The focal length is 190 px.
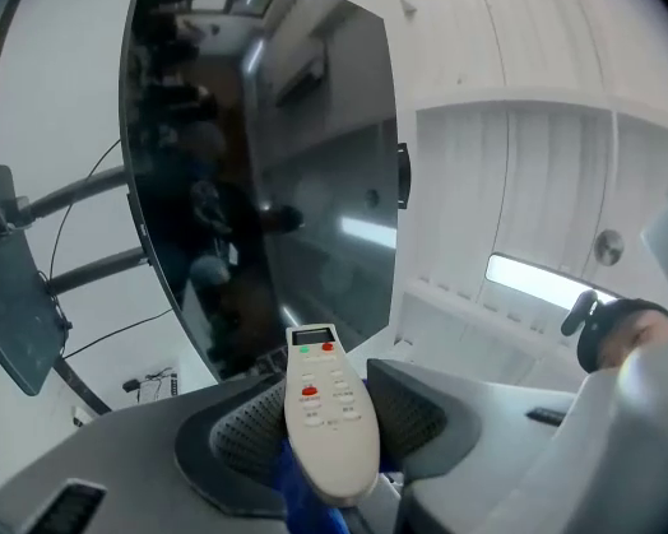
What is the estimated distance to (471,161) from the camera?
1164 mm

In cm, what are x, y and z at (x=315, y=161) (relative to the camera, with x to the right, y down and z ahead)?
(-4.0, -24.4, 40.9)

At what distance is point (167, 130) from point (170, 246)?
207 mm

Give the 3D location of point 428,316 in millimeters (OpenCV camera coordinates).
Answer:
(1014, 525, 1905)

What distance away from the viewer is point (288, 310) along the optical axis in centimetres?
48.4

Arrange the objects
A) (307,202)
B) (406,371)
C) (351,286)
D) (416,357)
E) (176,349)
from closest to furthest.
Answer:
(406,371) → (307,202) → (351,286) → (176,349) → (416,357)

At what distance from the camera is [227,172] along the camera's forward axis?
30.8 cm

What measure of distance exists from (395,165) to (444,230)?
4.022 feet

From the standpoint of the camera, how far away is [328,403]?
0.246 feet

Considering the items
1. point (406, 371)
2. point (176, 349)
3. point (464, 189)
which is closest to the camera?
point (406, 371)

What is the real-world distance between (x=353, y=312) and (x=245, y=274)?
15.45 inches

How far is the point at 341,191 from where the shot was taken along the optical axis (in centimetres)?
47.5

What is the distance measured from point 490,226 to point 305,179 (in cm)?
148.3

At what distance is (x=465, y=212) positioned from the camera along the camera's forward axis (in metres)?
1.33

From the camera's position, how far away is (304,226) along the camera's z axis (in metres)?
0.44

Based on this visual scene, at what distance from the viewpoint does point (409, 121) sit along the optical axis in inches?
50.64

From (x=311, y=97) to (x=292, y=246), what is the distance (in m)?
0.35

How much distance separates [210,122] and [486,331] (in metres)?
2.10

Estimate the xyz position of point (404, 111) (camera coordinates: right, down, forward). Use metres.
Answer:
(0.570, -1.229, 1.242)

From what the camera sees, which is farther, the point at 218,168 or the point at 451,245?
the point at 451,245

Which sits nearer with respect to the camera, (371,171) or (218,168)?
(218,168)

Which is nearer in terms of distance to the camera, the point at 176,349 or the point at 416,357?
the point at 176,349

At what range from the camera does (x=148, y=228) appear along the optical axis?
0.25 metres
